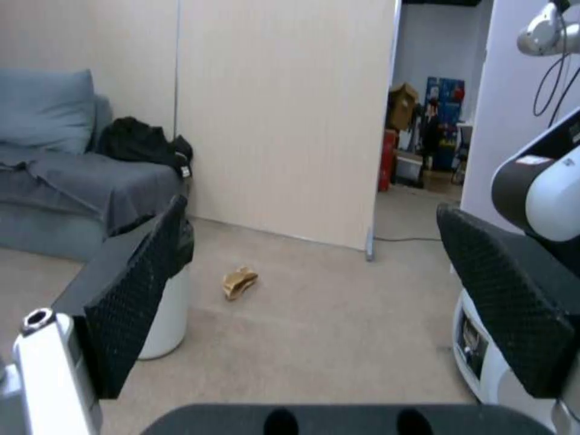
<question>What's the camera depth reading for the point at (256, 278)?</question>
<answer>1.33 metres</answer>
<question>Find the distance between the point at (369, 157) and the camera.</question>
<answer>1.76 metres</answer>
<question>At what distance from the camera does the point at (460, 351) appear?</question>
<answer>0.92 metres</answer>
